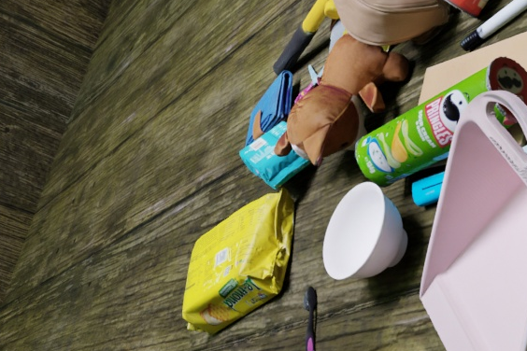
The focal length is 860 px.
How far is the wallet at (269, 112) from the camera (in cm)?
146.2
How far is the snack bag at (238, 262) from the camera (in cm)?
129.7
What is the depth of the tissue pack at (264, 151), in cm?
130.7
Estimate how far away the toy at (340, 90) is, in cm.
116.9
